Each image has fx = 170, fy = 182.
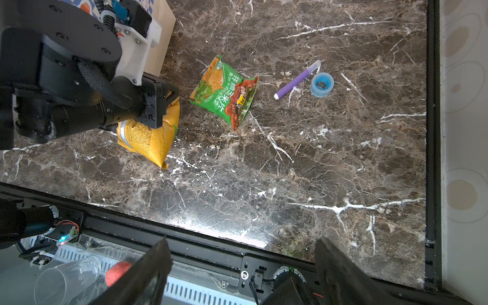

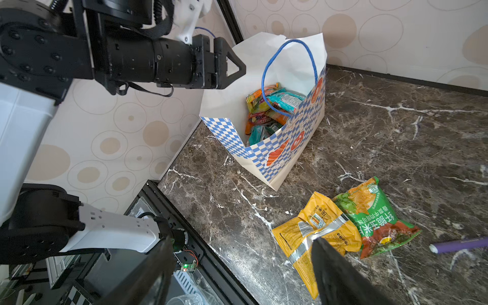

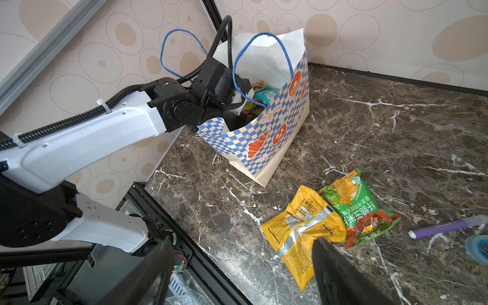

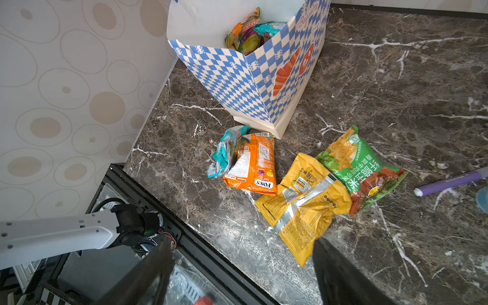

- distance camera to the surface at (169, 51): 26.9 inches
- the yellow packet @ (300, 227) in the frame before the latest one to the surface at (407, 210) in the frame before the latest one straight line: 9.7 inches
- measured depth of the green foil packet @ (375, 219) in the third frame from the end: 14.7 inches
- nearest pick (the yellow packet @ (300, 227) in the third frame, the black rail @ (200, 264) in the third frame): the yellow packet
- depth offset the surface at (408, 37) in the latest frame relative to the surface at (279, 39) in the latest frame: 7.7 inches
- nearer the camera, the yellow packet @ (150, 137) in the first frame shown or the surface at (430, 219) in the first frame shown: the yellow packet @ (150, 137) in the first frame shown
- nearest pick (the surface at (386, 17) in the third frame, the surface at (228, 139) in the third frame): the surface at (228, 139) in the third frame
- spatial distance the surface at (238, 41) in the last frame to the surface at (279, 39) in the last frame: 10.1 inches
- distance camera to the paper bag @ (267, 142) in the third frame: 15.9 inches
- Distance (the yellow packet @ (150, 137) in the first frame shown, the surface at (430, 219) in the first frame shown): 21.7 inches
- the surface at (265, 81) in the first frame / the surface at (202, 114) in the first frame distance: 7.0 inches
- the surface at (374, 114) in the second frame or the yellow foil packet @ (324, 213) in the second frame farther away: the surface at (374, 114) in the second frame
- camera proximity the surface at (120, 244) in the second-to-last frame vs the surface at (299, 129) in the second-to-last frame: the surface at (120, 244) in the second-to-last frame
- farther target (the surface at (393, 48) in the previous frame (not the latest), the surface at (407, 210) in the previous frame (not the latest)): the surface at (393, 48) in the previous frame (not the latest)
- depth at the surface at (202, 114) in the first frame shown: 17.4 inches
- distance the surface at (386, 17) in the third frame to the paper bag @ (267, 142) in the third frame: 17.3 inches
